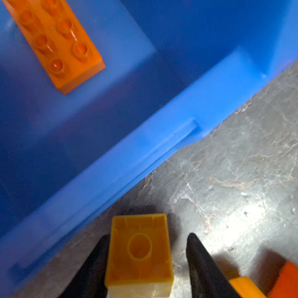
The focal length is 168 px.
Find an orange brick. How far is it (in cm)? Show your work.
Location: (57, 41)
Edges: (31, 48), (78, 19)
Size in pixels = √((78 - 31)² + (48 - 19)²) = 55 px
Actual size ≈ 3.1 cm
Depth = focal length · actual size / size in pixels = 168 · 3.1 / 55 = 9.5 cm
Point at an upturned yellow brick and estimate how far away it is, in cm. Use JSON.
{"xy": [138, 254], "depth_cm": 8.1}
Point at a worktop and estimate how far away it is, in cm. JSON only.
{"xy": [261, 159], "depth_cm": 11.1}
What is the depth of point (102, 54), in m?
0.109
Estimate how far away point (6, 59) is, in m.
0.108
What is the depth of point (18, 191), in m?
0.103
